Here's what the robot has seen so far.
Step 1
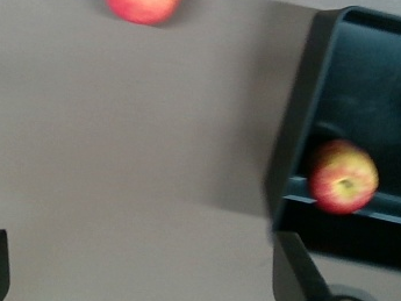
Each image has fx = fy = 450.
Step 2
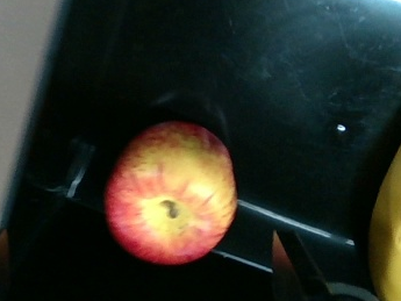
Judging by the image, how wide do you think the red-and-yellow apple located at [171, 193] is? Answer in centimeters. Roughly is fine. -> Approximately 7 centimeters
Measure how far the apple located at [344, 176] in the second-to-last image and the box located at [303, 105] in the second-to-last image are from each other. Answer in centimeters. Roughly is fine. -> Approximately 9 centimeters
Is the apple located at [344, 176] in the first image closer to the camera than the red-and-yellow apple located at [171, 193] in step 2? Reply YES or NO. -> NO
